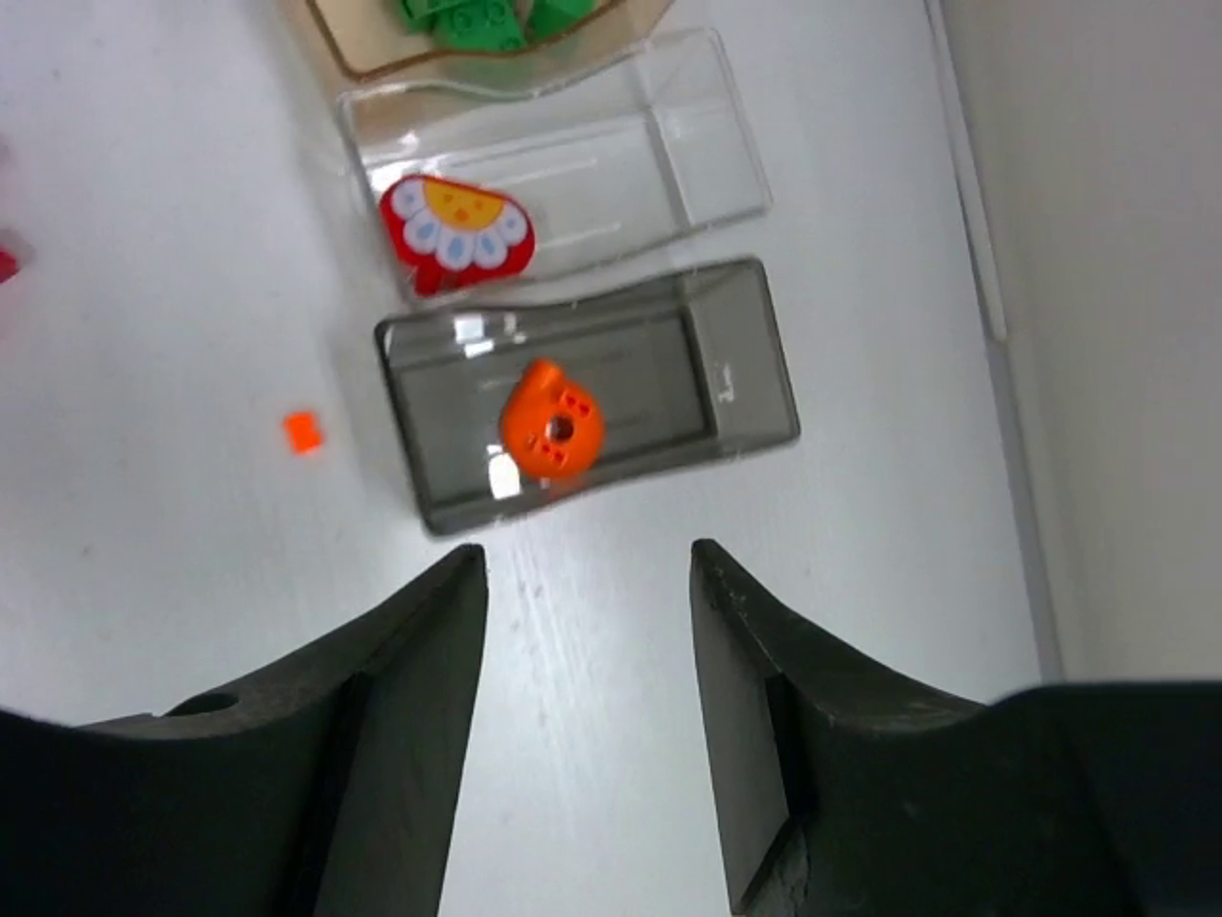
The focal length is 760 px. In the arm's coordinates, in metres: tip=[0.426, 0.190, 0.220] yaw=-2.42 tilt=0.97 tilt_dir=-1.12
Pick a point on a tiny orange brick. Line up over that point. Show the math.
Tiny orange brick: pixel (302, 430)
Going straight down, the gripper lands at: (443, 530)
Gap right in the picture: about -0.057 m
Gap up in the picture: about 0.042 m
Picture right, in the arm's axes = (cos(yaw), sin(yaw)) = (cos(-2.42), sin(-2.42)) = (-0.751, -0.661)
Picture up, in the arm's axes = (-sin(yaw), cos(yaw)) = (0.661, -0.751)
Move = gap right * picture right + gap up * picture up = -0.057 * (-0.751, -0.661) + 0.042 * (0.661, -0.751) = (0.071, 0.006) m
Goal = tip + move = (0.426, 0.190) + (0.071, 0.006) = (0.497, 0.196) m
Distance to move = sqrt(0.071^2 + 0.006^2) = 0.071 m
Lined up before the move (within 0.02 m)? 0.071 >= 0.02, so no
